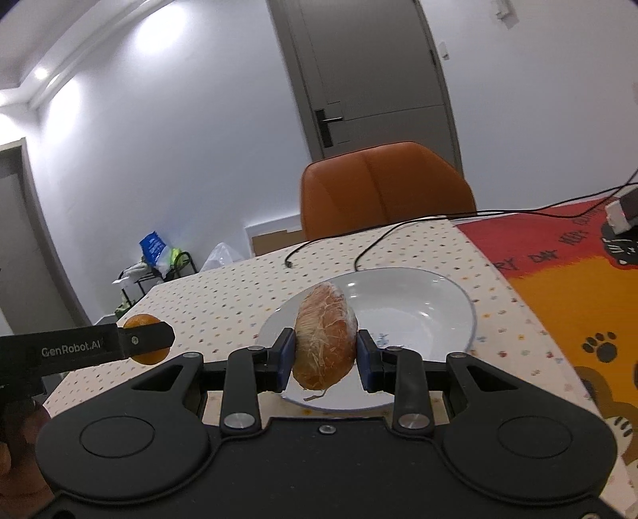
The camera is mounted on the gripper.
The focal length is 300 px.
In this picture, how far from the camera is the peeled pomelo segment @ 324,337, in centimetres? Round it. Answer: 12 centimetres
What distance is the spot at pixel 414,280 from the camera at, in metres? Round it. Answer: 0.32 metres
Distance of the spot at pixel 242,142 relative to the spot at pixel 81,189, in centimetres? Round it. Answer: 150 centimetres
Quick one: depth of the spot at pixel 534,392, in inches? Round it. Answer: 2 inches
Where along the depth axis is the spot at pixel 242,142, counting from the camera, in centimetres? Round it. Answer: 162 centimetres
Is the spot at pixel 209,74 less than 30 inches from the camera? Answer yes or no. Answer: No
